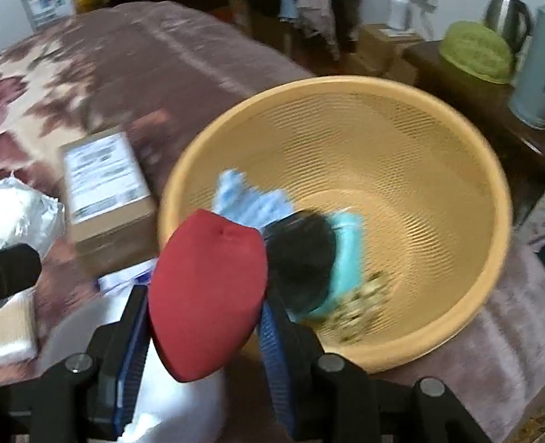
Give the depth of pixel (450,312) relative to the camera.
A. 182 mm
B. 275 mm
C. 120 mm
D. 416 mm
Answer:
A
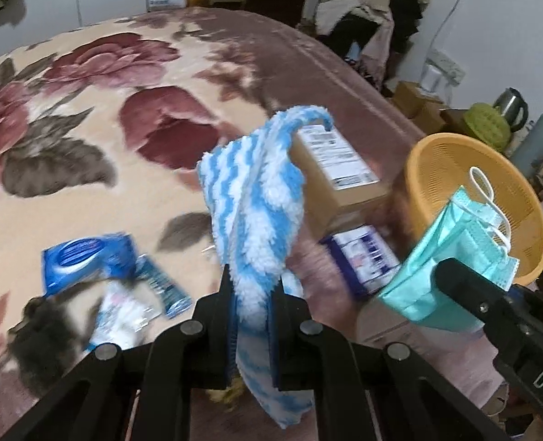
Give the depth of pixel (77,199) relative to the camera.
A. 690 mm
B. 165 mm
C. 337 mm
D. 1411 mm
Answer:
C
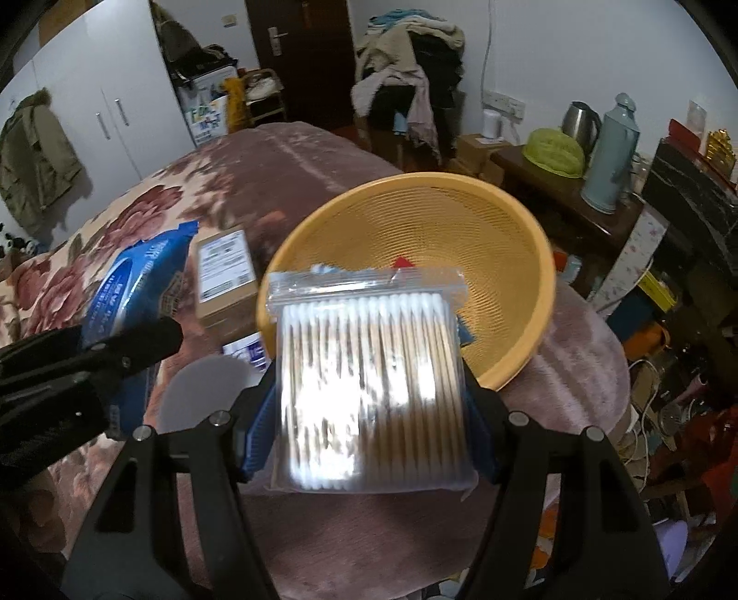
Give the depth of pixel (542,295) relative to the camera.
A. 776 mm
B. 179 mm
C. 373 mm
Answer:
B
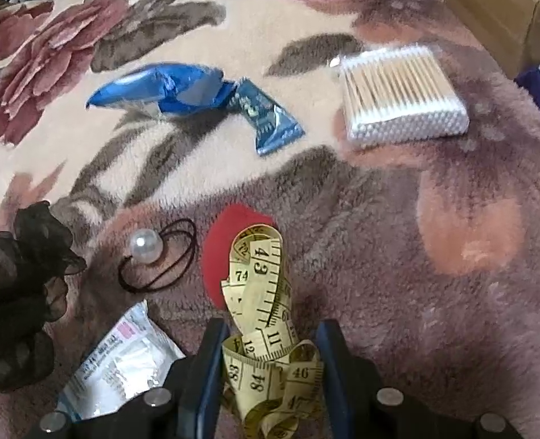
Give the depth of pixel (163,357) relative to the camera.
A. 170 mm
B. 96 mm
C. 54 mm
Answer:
A
